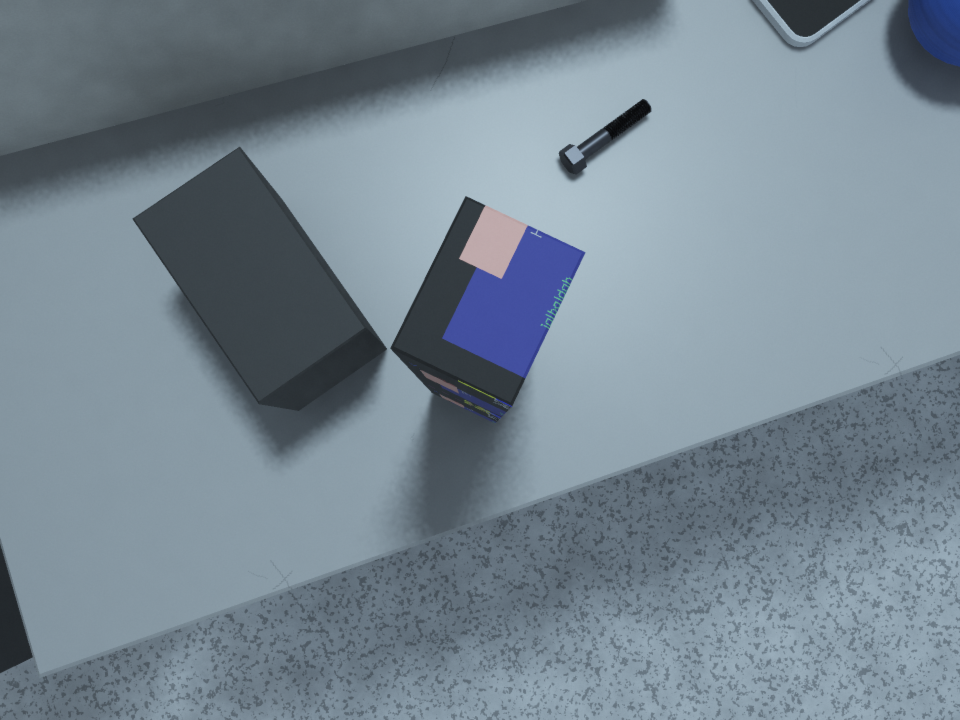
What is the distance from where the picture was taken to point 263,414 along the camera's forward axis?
1.336 ft

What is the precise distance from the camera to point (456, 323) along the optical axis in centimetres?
21.1

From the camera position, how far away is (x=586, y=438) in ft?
1.334

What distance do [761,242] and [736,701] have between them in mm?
1020

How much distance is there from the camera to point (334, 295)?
13.21 inches

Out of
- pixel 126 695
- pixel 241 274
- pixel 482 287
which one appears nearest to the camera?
pixel 482 287

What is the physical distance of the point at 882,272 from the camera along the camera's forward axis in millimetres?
415

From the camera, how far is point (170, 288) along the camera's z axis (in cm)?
41.3

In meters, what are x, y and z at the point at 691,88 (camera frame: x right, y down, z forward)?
(0.106, -0.136, 0.424)

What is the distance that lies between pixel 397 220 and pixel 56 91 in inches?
6.35

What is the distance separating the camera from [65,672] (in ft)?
4.058

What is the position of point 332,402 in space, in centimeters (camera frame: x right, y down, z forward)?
(-7.1, 2.1, 40.8)

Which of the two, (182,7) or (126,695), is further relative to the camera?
(126,695)

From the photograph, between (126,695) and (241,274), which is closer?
(241,274)

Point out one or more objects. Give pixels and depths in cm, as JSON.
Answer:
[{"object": "bolt", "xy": [602, 138], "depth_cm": 41.1}]

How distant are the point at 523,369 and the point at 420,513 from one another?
0.209m

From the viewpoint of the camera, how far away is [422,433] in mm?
407

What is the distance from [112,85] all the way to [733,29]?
0.301m
